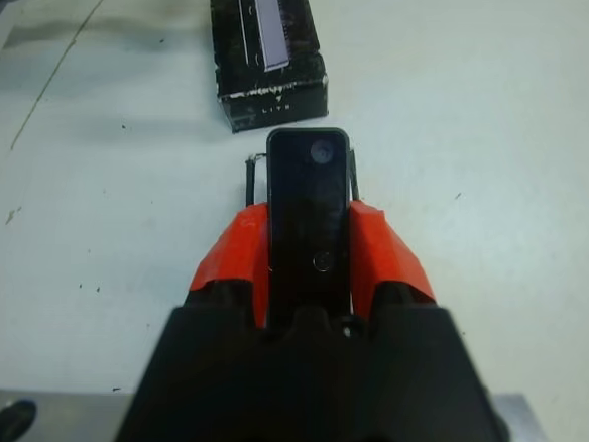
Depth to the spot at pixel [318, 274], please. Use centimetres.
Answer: approximately 10.9 centimetres
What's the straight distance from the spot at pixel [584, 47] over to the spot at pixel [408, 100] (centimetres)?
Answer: approximately 11.1 centimetres
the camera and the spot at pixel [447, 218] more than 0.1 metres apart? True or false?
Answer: true
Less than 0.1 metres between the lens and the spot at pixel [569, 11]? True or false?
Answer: false
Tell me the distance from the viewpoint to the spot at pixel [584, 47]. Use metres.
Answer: approximately 0.169 metres
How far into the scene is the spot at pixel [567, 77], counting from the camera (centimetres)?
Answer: approximately 16.3 centimetres
